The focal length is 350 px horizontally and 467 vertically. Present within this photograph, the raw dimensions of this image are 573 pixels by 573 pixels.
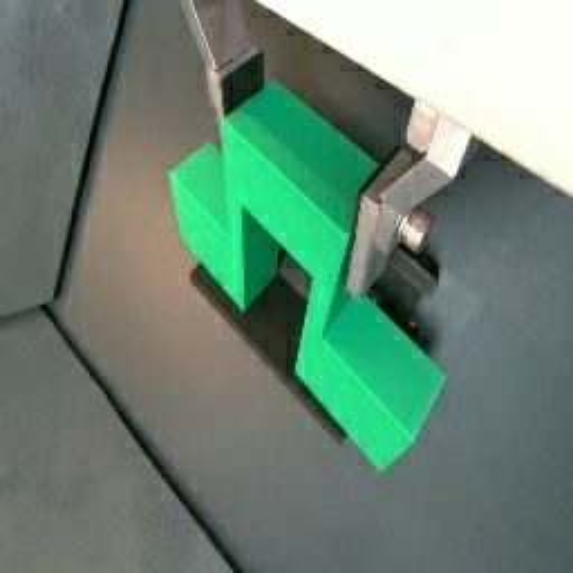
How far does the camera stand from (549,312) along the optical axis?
0.17 meters

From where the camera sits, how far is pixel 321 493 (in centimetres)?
24.3

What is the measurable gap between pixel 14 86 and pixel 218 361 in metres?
0.22

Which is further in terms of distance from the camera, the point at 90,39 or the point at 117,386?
the point at 117,386

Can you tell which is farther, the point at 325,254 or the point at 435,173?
the point at 325,254

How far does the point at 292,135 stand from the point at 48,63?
236mm

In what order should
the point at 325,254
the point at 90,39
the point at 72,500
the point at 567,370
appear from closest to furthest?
the point at 325,254 → the point at 567,370 → the point at 90,39 → the point at 72,500

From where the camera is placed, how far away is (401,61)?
0.227 feet

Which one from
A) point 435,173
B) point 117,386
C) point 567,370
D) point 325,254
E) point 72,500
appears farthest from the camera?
point 117,386

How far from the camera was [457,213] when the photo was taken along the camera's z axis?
188mm

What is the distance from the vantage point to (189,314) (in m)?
0.28

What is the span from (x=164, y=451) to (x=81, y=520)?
0.07 m

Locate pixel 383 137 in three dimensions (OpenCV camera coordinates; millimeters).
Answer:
(60, -64, 200)

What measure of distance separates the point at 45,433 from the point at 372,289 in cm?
29.7

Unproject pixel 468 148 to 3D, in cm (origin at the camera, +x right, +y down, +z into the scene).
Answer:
(4.8, -2.6, 8.8)

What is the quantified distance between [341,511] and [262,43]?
24.0 centimetres

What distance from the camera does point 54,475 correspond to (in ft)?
0.97

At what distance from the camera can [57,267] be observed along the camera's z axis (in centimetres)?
32.7

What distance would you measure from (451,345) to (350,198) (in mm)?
113

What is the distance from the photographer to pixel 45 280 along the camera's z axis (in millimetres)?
329

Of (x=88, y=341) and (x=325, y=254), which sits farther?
(x=88, y=341)

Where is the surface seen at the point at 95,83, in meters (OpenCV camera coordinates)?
(-0.148, -0.121, 0.276)

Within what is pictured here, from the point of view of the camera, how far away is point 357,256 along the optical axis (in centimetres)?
11.9
